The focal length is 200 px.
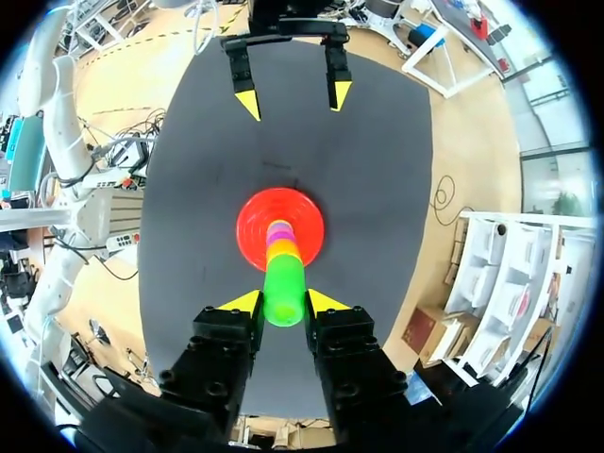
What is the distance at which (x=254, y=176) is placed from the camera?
0.391 metres

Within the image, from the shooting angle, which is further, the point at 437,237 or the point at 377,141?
the point at 437,237

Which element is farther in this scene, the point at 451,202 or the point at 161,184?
the point at 451,202

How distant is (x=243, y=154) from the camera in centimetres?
38.7

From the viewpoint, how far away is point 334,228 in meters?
0.404

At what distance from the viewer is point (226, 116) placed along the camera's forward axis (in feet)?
1.240

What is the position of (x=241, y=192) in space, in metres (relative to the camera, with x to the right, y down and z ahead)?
(-0.101, -0.056, 0.392)

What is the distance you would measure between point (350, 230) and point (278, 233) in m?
0.195

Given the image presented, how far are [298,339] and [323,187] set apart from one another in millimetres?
356

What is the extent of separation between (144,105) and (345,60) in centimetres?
158.8

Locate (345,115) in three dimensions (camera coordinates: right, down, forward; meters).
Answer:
(0.121, -0.233, 0.387)

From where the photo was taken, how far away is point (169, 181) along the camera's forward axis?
38.3 centimetres

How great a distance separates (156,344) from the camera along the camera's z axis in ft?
1.359

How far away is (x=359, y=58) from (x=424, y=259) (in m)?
1.370

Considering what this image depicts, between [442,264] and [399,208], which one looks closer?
[399,208]

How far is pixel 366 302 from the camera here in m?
0.418

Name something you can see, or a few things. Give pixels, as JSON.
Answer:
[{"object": "green cylinder", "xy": [284, 295]}]

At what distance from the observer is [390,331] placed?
0.425 metres
